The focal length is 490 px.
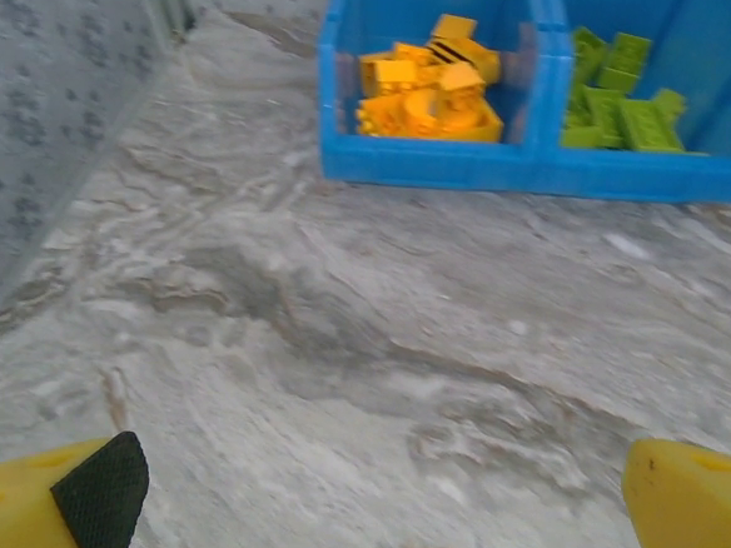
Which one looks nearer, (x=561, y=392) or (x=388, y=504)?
(x=388, y=504)

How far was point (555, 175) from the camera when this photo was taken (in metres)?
0.350

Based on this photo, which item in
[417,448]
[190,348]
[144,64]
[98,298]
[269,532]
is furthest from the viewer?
[144,64]

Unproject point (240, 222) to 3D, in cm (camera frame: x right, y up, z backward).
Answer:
(-9.7, 4.0, -38.5)

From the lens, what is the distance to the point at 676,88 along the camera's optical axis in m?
0.418

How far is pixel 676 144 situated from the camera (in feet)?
1.162

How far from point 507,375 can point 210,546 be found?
198 millimetres

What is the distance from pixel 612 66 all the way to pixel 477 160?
0.701 ft

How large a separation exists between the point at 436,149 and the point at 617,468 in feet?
0.760

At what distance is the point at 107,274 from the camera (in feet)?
1.181

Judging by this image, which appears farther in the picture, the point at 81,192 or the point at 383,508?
the point at 81,192

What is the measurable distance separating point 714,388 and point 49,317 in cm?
44.3

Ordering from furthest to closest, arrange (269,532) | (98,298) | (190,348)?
(98,298)
(190,348)
(269,532)

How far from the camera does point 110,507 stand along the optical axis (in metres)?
0.084

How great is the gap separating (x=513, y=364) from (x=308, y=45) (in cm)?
39.0

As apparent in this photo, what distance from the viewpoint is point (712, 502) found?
0.220ft

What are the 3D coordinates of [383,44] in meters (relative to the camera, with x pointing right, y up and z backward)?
(0.018, 0.233, -0.501)

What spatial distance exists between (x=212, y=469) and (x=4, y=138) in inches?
12.62

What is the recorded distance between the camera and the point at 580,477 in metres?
0.275

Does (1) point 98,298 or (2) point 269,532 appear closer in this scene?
(2) point 269,532

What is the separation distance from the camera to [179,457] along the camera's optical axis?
0.940 feet

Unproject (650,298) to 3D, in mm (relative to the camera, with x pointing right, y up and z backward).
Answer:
(199, -17, -338)

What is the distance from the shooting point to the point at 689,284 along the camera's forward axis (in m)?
0.344
